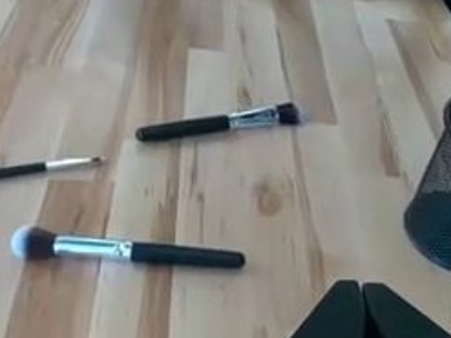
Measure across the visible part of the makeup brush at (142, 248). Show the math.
Real size ≈ 13.7 cm
Opposite edges: (11, 243), (239, 252)
Apparent size = √((239 − 11)² + (252 − 243)²) = 228 px
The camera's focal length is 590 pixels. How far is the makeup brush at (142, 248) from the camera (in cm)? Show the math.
Distance = focal length × real size / apparent size = 590 × 13.7 / 228 = 35.5 cm
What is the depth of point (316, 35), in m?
0.626
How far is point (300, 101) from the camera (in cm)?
53.4
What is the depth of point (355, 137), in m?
0.510
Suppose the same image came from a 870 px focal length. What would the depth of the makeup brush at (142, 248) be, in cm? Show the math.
Distance = focal length × real size / apparent size = 870 × 13.7 / 228 = 52.3 cm
